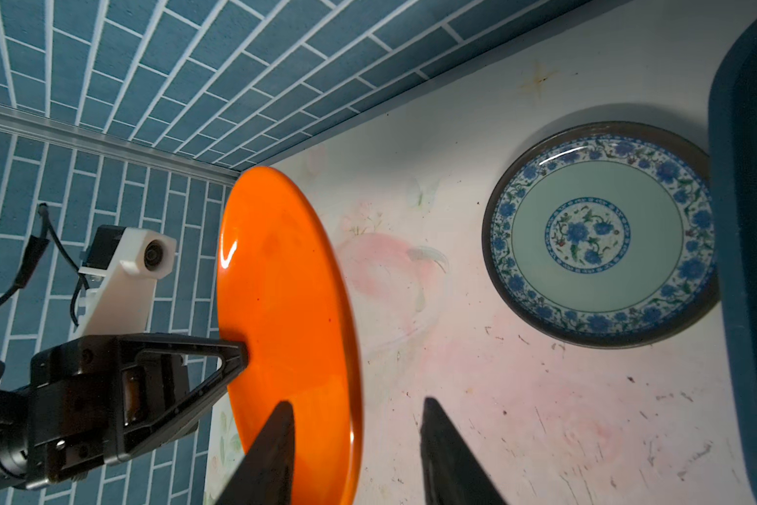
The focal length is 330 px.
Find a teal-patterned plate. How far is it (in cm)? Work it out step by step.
Pixel: (599, 231)
Edge pixels: (588, 125), (608, 346)
Apparent size = sqrt((608 - 588)^2 + (346 - 125)^2) = 222 px
Actual size ≈ 15.0 cm
Depth = focal length * actual size / apparent size = 330 * 15.0 / 222 = 22.3 cm
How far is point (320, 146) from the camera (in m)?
0.529
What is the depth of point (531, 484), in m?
0.255
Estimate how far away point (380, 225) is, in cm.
40.8
